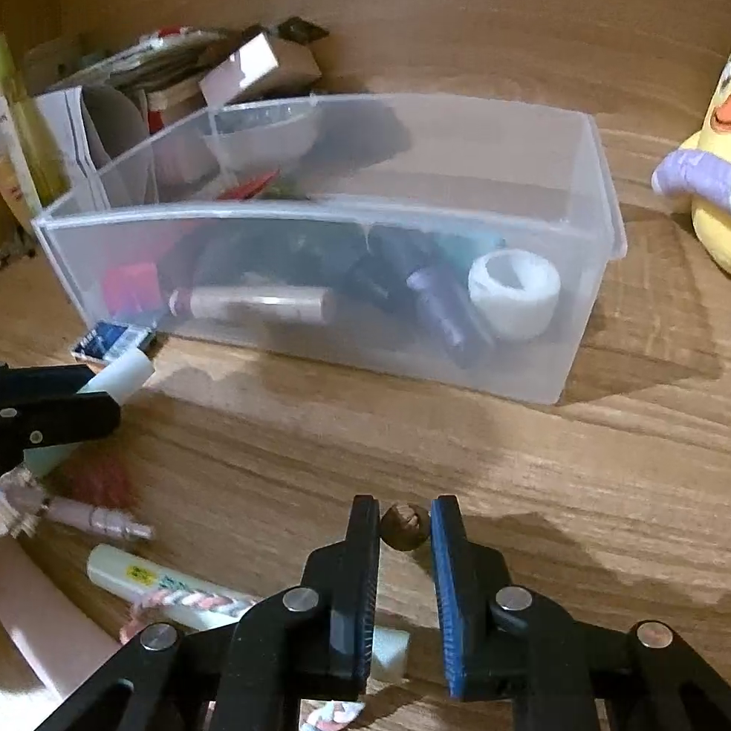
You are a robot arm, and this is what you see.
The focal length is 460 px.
> To keep a napkin apart from the white tape roll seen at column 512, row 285, which side of the photo, left or right, should it be placed on?
Left.
> Suppose two grippers wait at opposite side edges of the image. Which one, left or right, has the shorter reach to the white tape roll?
Right.
